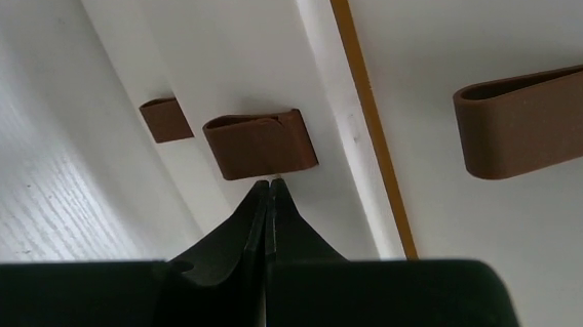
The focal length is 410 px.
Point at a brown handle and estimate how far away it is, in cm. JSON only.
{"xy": [523, 124], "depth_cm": 8.9}
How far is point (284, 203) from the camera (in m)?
0.12
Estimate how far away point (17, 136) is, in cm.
19.3
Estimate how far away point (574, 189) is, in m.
0.10
